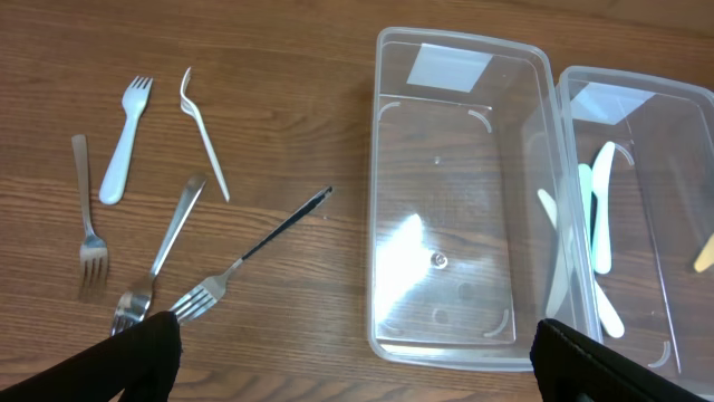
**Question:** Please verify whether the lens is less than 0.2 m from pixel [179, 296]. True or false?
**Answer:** false

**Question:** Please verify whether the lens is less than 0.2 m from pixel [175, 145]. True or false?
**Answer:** false

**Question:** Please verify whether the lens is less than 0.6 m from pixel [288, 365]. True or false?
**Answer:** true

